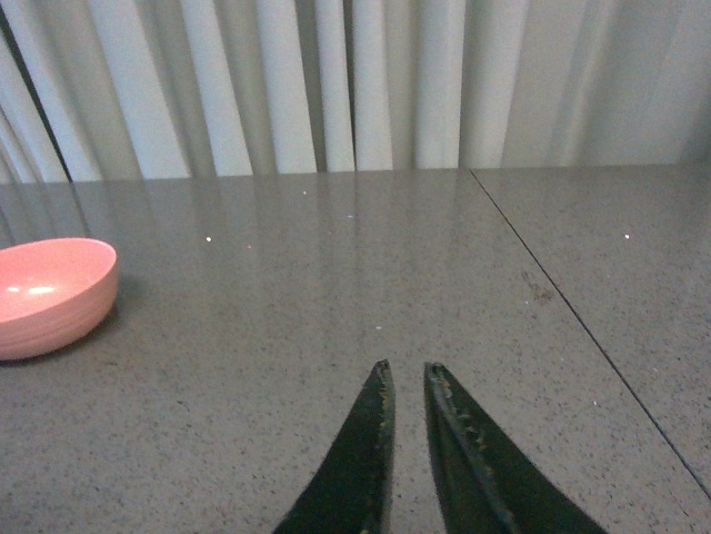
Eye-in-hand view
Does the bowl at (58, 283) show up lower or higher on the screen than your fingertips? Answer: The bowl at (58, 283) is higher in the frame.
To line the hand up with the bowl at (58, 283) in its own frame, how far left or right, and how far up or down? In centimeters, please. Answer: The gripper should go 29.2 centimeters left and 14.8 centimeters down.
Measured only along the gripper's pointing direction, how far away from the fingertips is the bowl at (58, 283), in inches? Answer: 11.0 inches forward.
